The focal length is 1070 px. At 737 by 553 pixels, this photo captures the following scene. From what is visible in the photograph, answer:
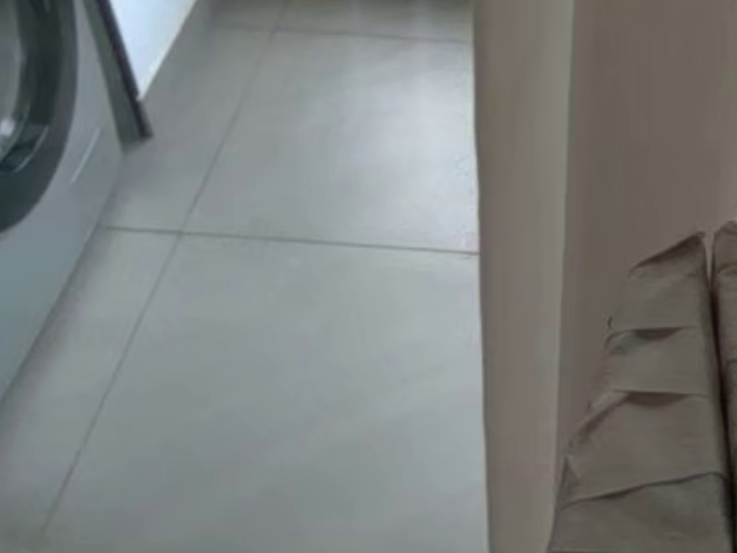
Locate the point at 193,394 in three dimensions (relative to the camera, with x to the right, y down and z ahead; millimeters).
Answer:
(-221, 160, 1517)

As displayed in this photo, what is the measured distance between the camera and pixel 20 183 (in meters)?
1.474

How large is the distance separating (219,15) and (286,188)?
0.429m

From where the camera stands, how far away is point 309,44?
192.2cm

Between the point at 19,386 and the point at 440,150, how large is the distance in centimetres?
69.0

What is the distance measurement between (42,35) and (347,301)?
1.678ft

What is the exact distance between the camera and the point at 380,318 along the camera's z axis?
1553 millimetres

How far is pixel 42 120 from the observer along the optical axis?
1.507 m

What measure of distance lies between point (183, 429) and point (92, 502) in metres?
0.138

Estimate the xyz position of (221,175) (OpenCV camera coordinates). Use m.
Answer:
(-0.212, -0.153, 1.759)

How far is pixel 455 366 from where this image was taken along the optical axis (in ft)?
4.849

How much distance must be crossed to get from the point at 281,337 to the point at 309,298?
75 mm

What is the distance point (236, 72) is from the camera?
1898 mm

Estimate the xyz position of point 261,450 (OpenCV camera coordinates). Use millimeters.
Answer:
(-128, 227, 1444)

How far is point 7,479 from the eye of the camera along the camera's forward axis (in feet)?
4.869

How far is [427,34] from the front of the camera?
6.263ft

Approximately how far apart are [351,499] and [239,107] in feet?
2.433

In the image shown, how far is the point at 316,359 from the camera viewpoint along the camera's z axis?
59.95 inches
